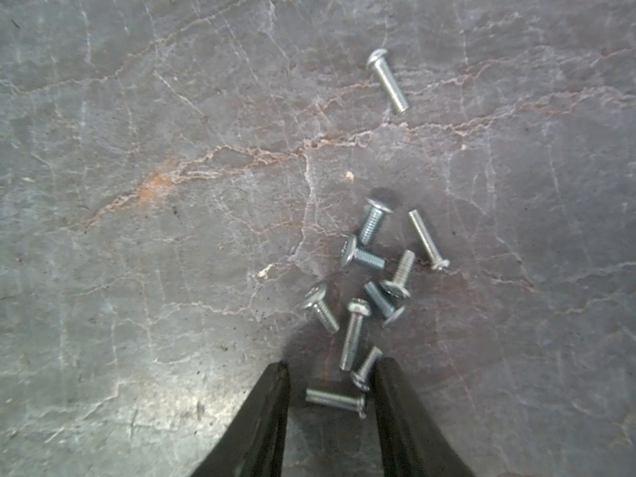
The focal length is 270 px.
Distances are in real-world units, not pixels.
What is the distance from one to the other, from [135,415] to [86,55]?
139 millimetres

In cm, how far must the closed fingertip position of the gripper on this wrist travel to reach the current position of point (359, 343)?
1.6

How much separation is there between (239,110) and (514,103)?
0.360 feet

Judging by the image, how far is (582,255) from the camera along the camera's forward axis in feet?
0.310

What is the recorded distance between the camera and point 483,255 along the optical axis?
3.85 inches

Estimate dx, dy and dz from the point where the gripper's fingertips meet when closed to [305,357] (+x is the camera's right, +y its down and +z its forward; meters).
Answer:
(-0.010, -0.006, 0.006)

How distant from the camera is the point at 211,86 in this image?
11.1 centimetres

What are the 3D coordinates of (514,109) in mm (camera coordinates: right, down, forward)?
(77, -47, 99)

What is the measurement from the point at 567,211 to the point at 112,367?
7.20 inches

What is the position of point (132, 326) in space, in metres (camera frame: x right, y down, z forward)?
(-0.072, 0.032, 0.109)

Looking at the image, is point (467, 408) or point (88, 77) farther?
point (88, 77)

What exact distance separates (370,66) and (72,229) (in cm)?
13.5

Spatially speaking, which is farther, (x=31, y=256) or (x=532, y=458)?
(x=31, y=256)

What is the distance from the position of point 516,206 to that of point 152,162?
145 millimetres

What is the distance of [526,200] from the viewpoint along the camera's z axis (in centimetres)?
9.7

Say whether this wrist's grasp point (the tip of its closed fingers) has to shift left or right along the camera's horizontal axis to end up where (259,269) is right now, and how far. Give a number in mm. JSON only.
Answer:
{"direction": "left", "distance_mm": 28}

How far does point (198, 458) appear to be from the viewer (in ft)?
0.340

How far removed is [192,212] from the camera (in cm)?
10.9

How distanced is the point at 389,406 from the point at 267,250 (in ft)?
0.212

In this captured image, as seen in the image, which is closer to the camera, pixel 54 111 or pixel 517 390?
pixel 517 390

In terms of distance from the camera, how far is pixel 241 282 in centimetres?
10.6

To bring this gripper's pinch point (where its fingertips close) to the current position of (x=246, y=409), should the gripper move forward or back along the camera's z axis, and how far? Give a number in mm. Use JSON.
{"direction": "back", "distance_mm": 19}

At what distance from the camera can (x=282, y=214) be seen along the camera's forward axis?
10.6cm

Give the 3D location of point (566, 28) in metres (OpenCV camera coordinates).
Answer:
(0.099, -0.078, 0.099)

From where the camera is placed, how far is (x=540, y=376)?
3.71 inches
